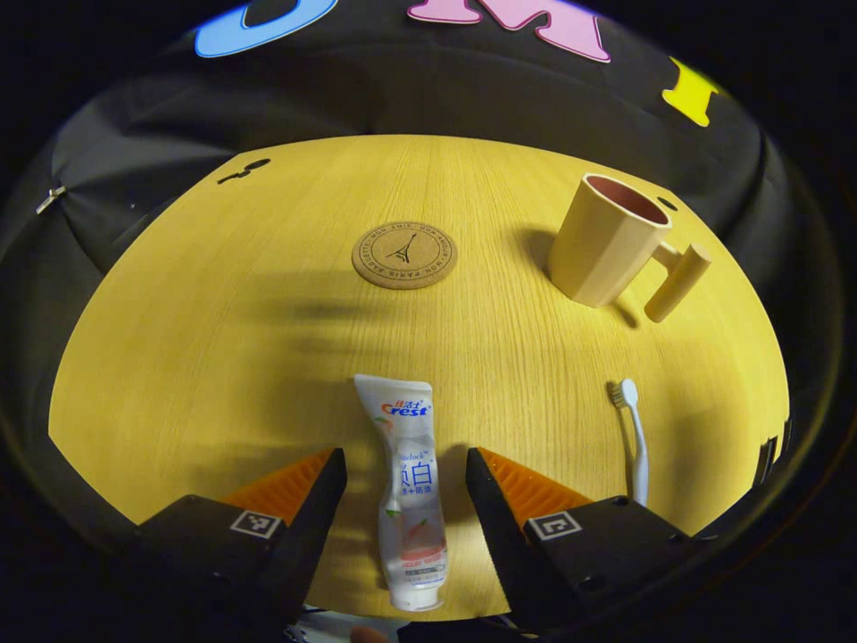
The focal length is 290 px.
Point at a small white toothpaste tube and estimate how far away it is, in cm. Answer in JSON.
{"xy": [407, 430], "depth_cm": 13.4}
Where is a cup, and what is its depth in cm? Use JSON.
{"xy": [613, 229], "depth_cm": 13.6}
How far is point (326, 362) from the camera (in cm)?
17.9
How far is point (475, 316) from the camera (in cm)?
20.1
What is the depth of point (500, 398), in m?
0.17
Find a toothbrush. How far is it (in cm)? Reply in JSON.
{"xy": [626, 396], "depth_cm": 15.1}
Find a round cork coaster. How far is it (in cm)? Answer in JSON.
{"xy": [403, 255], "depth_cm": 23.4}
